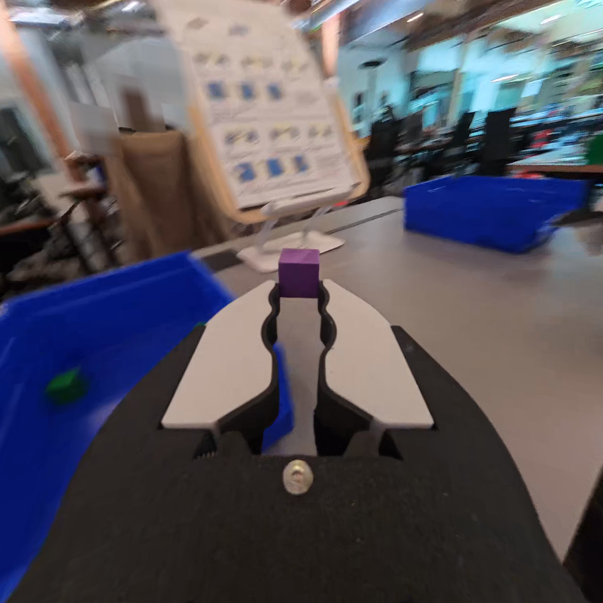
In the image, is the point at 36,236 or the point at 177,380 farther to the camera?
the point at 36,236

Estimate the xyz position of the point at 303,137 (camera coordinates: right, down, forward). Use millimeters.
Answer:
(4, -325, 500)

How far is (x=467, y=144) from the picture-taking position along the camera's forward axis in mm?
3304

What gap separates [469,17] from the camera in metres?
4.732

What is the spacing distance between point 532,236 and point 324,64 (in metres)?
6.272

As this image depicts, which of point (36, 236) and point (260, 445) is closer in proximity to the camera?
point (260, 445)

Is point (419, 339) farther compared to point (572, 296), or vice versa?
point (572, 296)

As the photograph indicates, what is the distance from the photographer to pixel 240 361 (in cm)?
7.9

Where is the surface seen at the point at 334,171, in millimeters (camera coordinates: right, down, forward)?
(70, -273, 530)

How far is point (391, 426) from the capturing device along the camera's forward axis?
0.062m

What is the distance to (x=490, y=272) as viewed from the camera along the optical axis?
444mm

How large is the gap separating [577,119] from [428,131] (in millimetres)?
2497

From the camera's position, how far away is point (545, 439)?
0.687 ft

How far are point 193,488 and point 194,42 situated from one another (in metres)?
0.632

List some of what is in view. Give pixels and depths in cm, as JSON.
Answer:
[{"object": "grey table", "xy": [457, 326], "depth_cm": 33.6}, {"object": "green cube", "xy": [65, 385], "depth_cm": 27.6}, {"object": "purple cube", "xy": [298, 277], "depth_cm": 12.8}]

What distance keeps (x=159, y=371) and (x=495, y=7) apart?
7657 millimetres

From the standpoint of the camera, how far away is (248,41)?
479 millimetres

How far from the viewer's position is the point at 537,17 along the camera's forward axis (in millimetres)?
4606
